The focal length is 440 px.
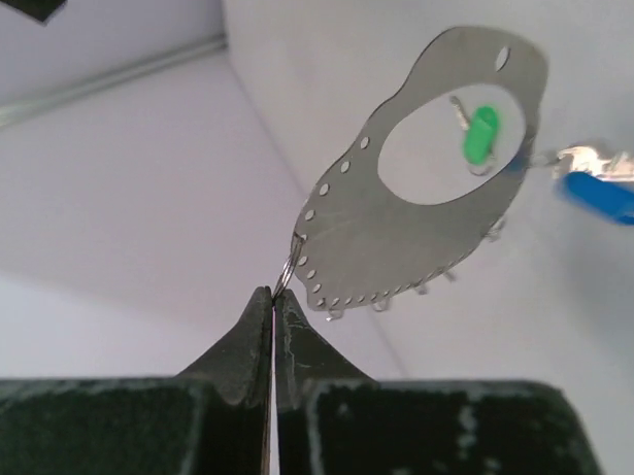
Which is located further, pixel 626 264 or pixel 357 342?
pixel 357 342

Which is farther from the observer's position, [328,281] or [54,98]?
[54,98]

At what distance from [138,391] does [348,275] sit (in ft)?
0.392

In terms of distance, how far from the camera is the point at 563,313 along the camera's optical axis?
344 millimetres

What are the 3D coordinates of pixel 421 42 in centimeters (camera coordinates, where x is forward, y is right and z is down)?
(36.4, 8.3, -15.7)

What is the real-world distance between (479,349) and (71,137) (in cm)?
78.8

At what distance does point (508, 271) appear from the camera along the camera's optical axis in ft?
1.250

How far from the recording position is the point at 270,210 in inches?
31.76

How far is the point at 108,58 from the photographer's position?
835mm

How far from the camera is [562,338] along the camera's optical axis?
1.171ft

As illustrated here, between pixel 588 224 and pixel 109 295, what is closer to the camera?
pixel 588 224

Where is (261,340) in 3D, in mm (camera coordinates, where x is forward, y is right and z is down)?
(96, -12, 23)

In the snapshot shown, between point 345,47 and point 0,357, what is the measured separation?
67.9 cm

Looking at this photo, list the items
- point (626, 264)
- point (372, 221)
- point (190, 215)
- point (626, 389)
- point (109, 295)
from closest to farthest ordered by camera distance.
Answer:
point (372, 221) < point (626, 264) < point (626, 389) < point (109, 295) < point (190, 215)

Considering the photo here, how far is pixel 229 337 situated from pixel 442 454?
0.243 feet

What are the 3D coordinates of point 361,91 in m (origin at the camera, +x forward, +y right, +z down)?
(0.482, 0.046, -0.157)

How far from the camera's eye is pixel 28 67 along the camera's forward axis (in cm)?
76.6

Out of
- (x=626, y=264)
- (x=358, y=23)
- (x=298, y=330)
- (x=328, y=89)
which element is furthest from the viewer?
(x=328, y=89)

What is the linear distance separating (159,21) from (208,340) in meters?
0.607

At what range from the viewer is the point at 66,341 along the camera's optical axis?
2.208ft

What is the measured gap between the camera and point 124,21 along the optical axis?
789mm

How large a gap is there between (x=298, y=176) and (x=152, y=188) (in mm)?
271

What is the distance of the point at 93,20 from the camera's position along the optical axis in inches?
29.79
